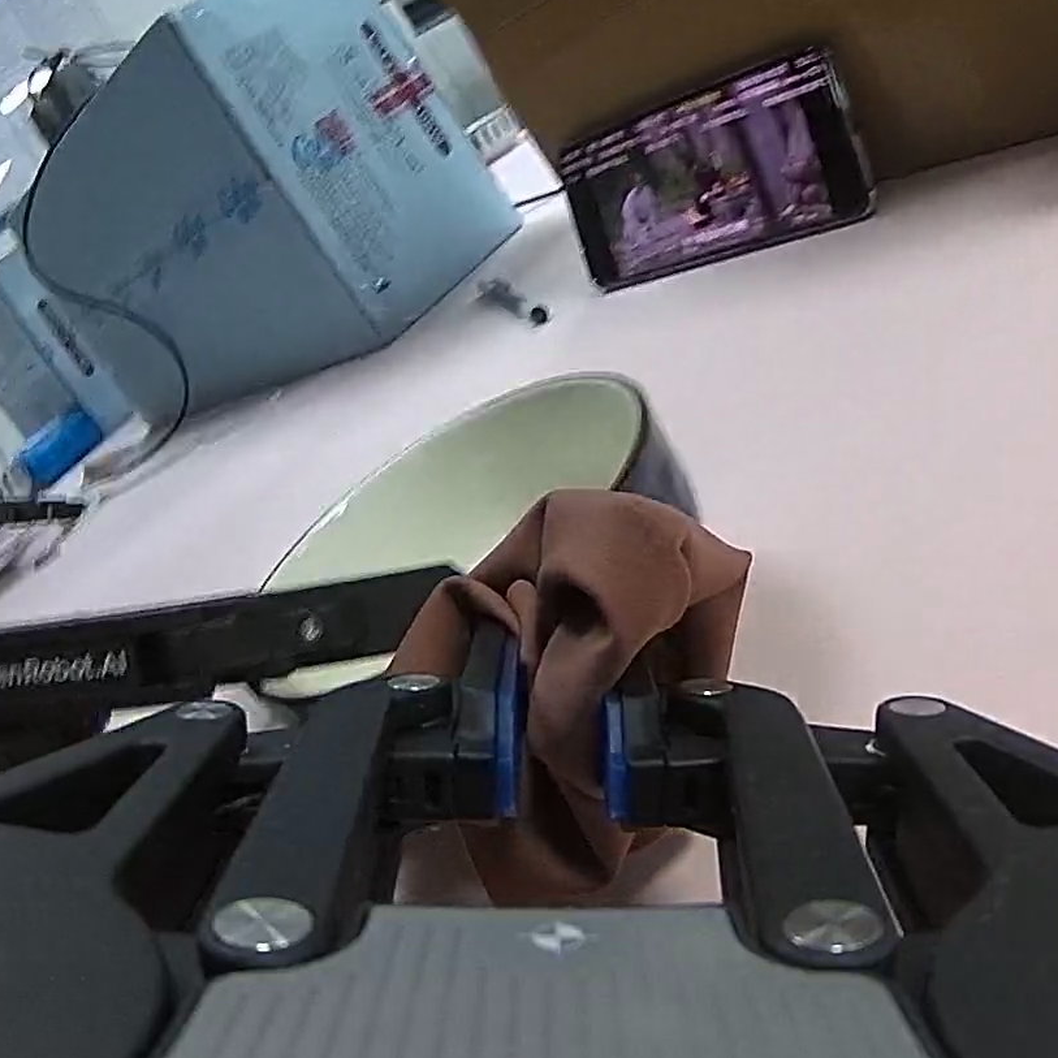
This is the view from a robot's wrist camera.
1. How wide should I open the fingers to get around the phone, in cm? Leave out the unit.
7.7
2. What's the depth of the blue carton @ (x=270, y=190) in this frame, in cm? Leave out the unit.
63.0
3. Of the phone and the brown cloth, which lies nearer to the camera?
brown cloth
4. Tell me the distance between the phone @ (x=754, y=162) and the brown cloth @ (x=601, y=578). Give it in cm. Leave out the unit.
33.9
